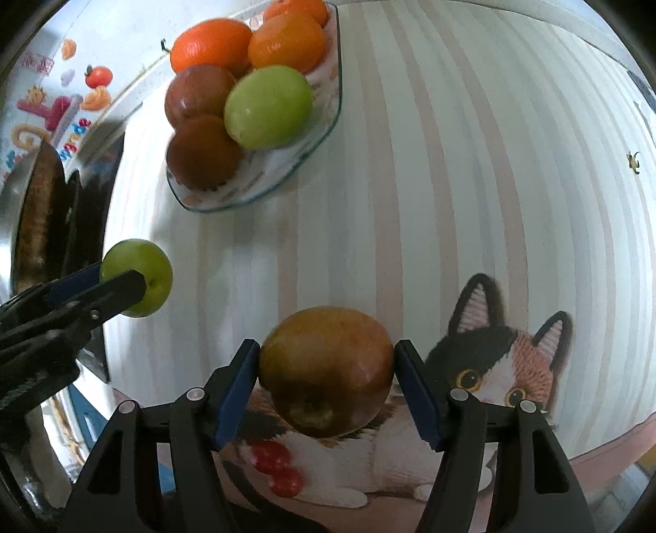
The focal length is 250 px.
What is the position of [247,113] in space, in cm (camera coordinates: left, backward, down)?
(4.5, -11.6, -9.3)

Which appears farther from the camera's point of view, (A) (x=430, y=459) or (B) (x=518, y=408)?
(A) (x=430, y=459)

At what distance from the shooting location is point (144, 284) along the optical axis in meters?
0.113

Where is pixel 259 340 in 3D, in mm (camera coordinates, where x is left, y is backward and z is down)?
(47, -169, 43)

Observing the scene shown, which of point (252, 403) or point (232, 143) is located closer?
point (232, 143)

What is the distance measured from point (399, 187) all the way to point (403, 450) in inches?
6.70

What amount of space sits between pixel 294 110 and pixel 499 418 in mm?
173

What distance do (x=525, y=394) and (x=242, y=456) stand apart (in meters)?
0.224

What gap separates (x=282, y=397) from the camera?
0.096m

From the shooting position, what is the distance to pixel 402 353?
0.332 feet

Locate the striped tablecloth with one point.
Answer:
[451, 184]

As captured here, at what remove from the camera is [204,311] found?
0.185 meters

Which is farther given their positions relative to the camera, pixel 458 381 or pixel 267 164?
pixel 267 164

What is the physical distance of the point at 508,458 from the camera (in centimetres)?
4.9

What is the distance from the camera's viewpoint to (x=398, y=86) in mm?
145

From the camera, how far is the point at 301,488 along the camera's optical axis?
0.142 meters

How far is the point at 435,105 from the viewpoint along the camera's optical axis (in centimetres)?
13.7

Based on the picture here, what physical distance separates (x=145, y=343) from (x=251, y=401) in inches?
5.70
